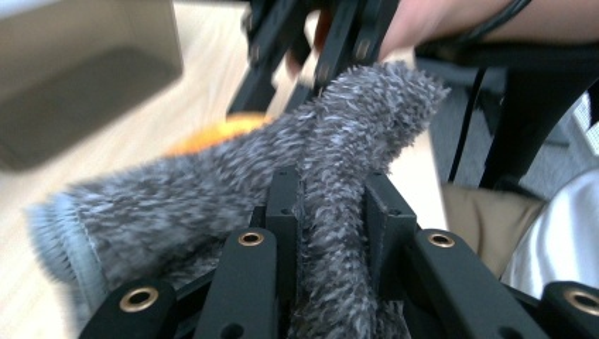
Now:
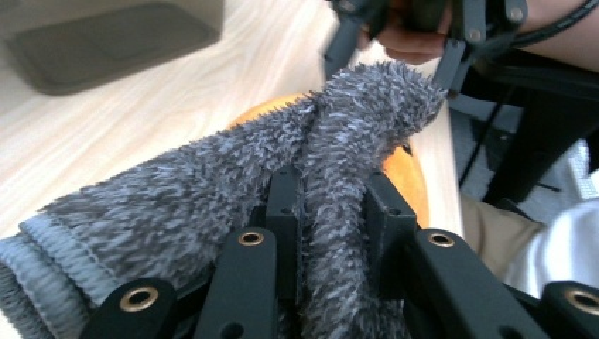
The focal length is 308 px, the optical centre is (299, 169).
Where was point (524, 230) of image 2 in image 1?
[524, 214]
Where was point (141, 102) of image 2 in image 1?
[111, 162]
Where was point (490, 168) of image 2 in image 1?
[493, 135]
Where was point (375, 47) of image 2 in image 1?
hidden
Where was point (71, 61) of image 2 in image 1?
[35, 132]
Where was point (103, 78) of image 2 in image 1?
[70, 143]
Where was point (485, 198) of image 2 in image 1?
[484, 178]
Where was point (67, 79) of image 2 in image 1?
[33, 153]
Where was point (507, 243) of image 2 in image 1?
[508, 231]
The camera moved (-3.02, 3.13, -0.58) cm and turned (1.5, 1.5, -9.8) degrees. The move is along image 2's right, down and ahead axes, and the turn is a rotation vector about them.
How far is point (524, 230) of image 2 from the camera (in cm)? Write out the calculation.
Match in image 1: (524, 214)
Lens distortion: small
Without the rotation = (524, 214) rotated by (-1.5, -1.5, 9.8) degrees = (502, 258)
Parallax in y = 258 − 230 = 28 px
Pixels from centre = 258 − 169 = 89 px
Depth = (focal length × move down − pixels from centre × move ahead) / parallax = (308 × 3.13 − 89 × (-0.58)) / 28 = (964.04 − (-51.62)) / 28 = 1015.66 / 28 = 36.3 cm
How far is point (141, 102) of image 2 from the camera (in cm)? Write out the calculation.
Match in image 1: (111, 162)
Lens distortion: small
Without the rotation = (111, 162) rotated by (-1.5, -1.5, 9.8) degrees = (103, 137)
Parallax in x = 103 − 141 = -38 px
Pixels from centre = 103 − 299 = -196 px
Depth = (focal length × move right − pixels from centre × move ahead) / parallax = (308 × (-3.02) − (-196) × (-0.58)) / (-38) = (-930.16 − 113.68) / (-38) = -1043.84 / (-38) = 27.5 cm
